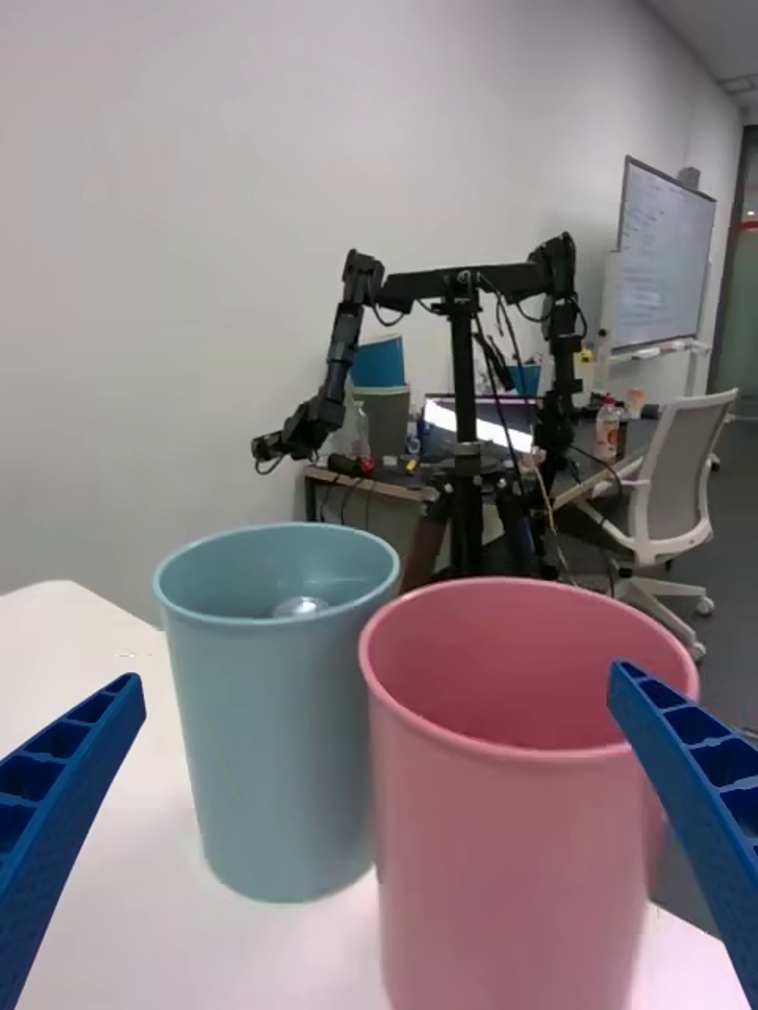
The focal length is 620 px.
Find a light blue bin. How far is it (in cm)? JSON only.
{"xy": [277, 737], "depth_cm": 37.7}
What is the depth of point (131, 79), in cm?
138.7
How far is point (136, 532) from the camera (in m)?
1.608
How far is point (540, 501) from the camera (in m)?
0.976
